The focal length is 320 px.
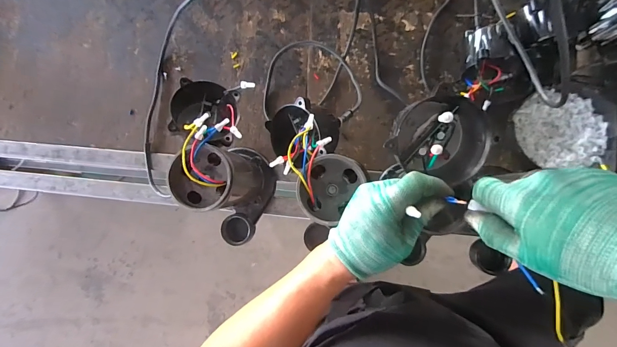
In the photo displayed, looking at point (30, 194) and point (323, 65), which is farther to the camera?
point (30, 194)

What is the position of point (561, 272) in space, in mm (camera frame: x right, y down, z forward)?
(185, 72, 231)

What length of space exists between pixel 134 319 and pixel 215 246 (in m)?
0.547

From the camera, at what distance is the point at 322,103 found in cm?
59.6

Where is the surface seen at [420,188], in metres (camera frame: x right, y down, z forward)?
(0.107, 0.015, 0.302)

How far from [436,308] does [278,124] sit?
0.358m

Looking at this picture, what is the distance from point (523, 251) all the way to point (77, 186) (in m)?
0.743

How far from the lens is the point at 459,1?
0.576 m

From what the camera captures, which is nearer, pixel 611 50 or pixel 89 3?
pixel 611 50

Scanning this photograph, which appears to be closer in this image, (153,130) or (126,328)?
(153,130)

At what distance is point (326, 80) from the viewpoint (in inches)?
23.61

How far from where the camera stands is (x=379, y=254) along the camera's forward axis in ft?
1.038

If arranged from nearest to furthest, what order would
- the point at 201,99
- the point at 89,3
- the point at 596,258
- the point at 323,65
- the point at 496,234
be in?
the point at 596,258, the point at 496,234, the point at 201,99, the point at 323,65, the point at 89,3

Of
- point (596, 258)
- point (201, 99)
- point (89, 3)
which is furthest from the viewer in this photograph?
point (89, 3)

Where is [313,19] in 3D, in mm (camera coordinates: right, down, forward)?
(9, -296, 610)

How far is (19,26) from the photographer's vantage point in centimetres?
67.4

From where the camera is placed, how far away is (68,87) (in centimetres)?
64.7

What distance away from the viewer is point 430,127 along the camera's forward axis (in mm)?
366

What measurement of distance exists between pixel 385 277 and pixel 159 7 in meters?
1.186

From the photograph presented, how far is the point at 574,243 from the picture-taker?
221 mm

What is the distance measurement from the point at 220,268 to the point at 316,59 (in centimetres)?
106.6

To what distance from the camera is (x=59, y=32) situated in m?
0.675

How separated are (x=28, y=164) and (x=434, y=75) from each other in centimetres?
159.5
